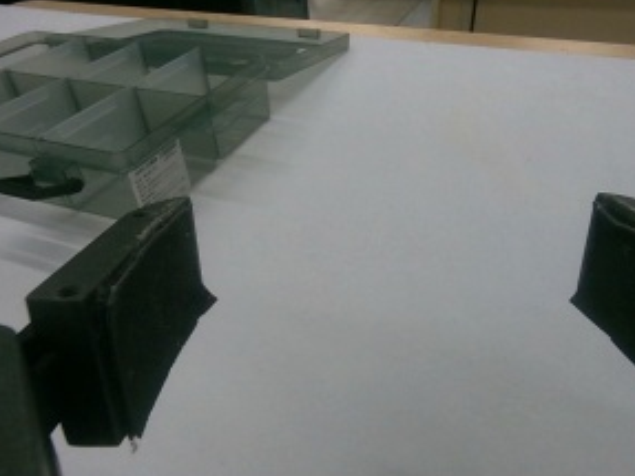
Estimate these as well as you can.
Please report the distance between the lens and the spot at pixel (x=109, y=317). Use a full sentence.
From the lens, the spot at pixel (x=109, y=317) is about 0.071 metres away.

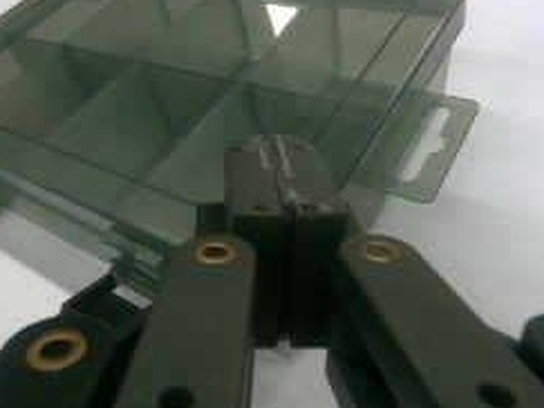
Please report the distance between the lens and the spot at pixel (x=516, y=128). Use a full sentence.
From the lens, the spot at pixel (x=516, y=128) is about 0.185 metres away.

